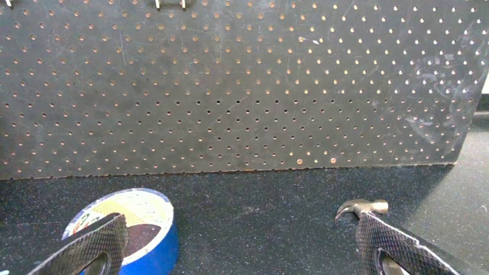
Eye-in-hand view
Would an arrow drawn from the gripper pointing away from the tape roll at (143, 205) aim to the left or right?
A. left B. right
B
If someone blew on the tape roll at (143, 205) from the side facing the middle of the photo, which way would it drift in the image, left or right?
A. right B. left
B
